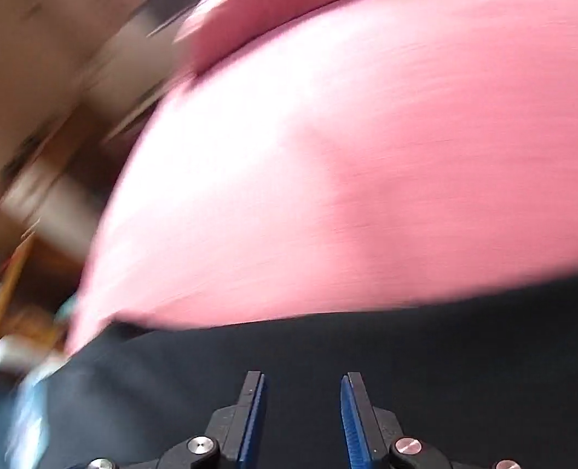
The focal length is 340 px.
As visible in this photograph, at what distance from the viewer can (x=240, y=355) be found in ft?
0.879

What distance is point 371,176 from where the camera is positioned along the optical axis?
33.5 centimetres

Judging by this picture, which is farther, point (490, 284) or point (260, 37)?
point (260, 37)

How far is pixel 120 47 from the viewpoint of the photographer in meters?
1.462

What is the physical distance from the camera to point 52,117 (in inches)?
66.95

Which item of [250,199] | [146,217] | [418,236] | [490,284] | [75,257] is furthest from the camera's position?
[75,257]

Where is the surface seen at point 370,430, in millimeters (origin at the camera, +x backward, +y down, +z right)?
(-83, 56, 24)

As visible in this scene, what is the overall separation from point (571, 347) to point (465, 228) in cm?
12.9

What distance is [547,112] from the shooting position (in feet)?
0.878

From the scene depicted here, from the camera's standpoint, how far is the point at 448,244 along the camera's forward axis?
0.815 feet

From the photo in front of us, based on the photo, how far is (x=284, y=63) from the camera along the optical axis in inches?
26.34

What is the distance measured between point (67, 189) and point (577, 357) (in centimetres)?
181.9

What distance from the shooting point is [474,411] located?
159 millimetres

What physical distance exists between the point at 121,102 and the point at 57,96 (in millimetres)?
472

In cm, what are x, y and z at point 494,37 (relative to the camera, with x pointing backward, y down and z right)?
(-39.1, -32.9, 31.1)

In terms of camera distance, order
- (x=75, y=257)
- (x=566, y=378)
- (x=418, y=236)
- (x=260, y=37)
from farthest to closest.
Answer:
1. (x=75, y=257)
2. (x=260, y=37)
3. (x=418, y=236)
4. (x=566, y=378)

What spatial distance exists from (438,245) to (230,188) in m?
0.297

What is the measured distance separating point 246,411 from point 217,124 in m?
0.618

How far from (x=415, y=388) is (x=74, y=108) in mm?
2281

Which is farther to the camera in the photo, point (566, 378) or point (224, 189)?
point (224, 189)

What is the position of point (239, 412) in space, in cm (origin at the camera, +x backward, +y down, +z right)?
(-9.3, 5.4, -1.6)

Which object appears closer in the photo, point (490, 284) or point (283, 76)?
point (490, 284)

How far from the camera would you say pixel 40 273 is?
1239 mm
